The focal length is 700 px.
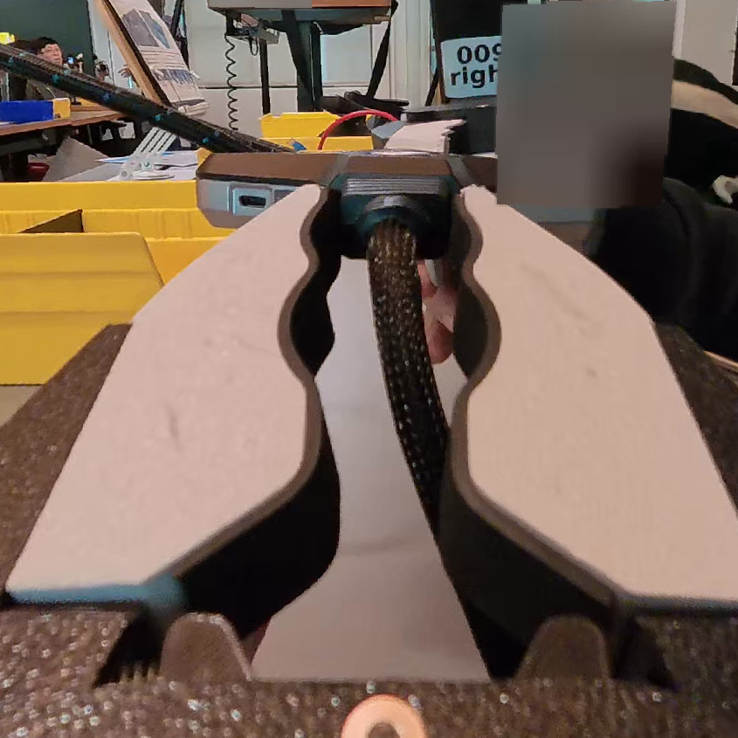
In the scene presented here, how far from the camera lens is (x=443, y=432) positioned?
118 mm

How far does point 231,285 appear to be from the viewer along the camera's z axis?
0.101 m

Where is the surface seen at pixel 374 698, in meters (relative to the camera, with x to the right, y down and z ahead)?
(0.001, 0.023, 0.056)

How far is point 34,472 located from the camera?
77 mm

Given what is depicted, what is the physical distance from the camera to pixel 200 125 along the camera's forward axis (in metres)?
0.180

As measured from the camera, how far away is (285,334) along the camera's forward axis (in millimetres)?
92

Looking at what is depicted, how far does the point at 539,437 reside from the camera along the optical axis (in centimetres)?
7.9

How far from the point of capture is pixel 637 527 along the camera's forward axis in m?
0.070

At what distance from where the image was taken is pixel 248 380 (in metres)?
0.086
